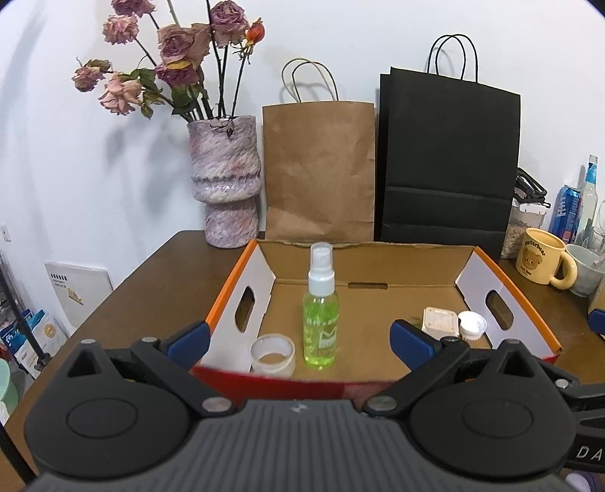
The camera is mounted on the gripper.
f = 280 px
**Compute the depth of the black paper bag at x=450, y=167 in camera coordinates. [centimetres]**
41.1

**I want to know how far the white cap at x=473, y=326 is from the camera. [centimetres]**
29.1

**What's the range from the camera to the green spray bottle at x=320, y=333 (centimetres)?**
24.8

**Let me check the distance from the surface at x=400, y=419 to the green spray bottle at x=320, y=333. [centimetres]**
19.4

**What's the spatial distance between the black paper bag at x=450, y=167 and the open cardboard box at x=507, y=282 (centimetres)?**
22.3

**Compared with the brown paper bag at x=320, y=170, is the open cardboard box at x=507, y=282 closer to the camera? (yes/no)**
yes

**Find the depth of the cream plug adapter at x=439, y=322. [centimetres]**
27.9

